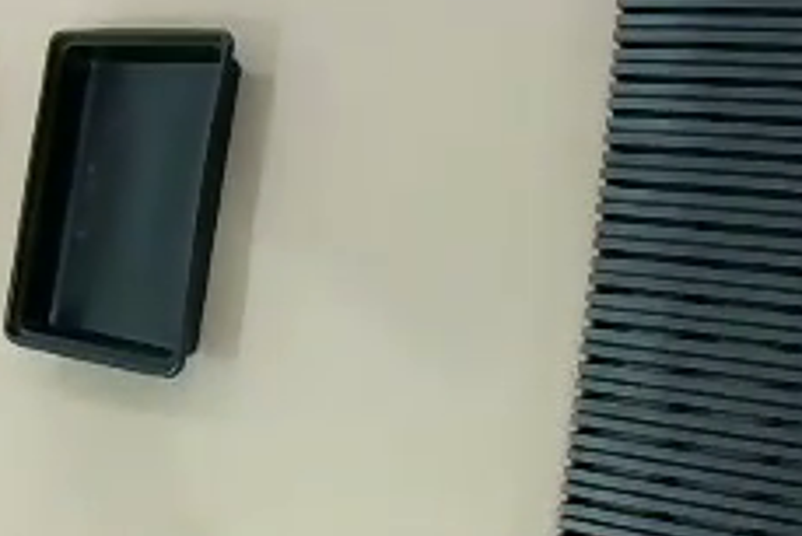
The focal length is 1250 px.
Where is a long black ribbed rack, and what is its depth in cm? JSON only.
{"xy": [789, 338], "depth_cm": 49.9}
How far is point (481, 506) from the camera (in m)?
0.60
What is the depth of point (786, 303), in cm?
50.1
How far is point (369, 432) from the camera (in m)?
0.63
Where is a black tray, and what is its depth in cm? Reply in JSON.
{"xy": [134, 110], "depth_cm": 72.8}
